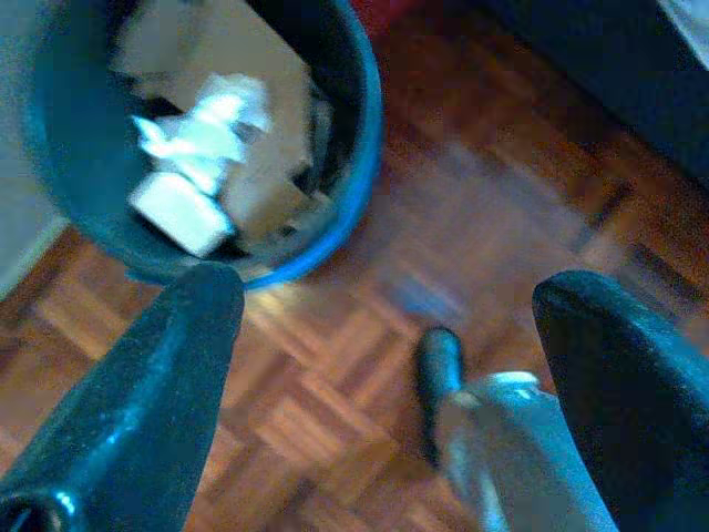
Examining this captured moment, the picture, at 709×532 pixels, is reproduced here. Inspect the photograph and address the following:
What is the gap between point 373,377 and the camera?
0.621 m

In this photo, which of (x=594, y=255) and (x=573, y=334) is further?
(x=594, y=255)

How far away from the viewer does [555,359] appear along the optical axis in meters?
0.093

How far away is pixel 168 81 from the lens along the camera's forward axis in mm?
460

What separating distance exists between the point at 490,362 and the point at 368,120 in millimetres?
400

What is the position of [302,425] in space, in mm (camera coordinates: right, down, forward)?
(-76, 220, 614)

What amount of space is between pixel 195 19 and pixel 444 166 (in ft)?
1.204

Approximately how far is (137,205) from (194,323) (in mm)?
405

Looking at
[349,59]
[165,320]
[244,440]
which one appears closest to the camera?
[165,320]

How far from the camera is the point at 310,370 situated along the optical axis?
0.621 meters

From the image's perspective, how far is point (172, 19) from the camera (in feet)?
1.404

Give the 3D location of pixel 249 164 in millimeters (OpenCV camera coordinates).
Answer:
(-108, -102, 443)

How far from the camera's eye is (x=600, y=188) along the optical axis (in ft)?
2.111

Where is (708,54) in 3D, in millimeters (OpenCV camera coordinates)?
(336, -203, 422)

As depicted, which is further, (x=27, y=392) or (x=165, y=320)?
(x=27, y=392)

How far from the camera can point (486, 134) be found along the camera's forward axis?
25.44 inches

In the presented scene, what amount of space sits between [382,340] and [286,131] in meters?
0.322

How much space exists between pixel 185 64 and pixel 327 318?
0.357m

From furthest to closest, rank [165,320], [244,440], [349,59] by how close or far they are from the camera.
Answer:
1. [244,440]
2. [349,59]
3. [165,320]

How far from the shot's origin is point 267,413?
0.615m

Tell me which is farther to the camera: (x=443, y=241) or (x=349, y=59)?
(x=443, y=241)

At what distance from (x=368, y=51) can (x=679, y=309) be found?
22.83 inches

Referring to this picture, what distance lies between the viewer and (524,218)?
637mm
